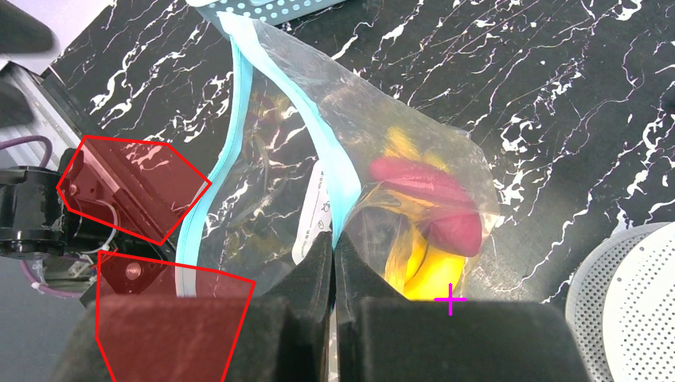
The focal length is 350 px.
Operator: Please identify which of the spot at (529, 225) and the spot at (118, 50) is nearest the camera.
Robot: the spot at (529, 225)
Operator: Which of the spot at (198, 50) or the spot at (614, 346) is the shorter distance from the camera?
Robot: the spot at (614, 346)
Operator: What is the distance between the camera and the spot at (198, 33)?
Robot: ~47.4 cm
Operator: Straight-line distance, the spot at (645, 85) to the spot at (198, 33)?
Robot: ~53.6 cm
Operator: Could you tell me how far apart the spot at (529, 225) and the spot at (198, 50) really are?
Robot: ~46.2 cm
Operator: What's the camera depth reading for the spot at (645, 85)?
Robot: ~35.2 cm
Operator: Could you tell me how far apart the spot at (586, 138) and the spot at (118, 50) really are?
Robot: ~61.1 cm
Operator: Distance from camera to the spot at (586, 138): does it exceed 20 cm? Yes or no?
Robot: yes
